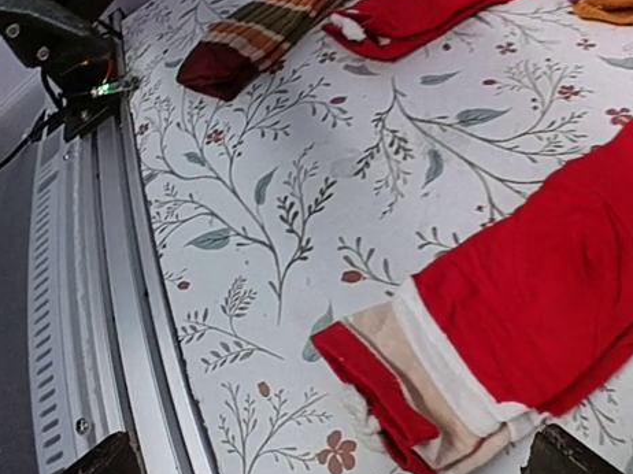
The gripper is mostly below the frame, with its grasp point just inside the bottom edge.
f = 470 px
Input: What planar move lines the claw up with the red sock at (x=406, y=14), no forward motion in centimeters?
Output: Right by 5.6 centimeters / up by 9.1 centimeters
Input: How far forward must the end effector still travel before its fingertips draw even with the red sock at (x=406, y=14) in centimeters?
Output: 28.4 centimeters
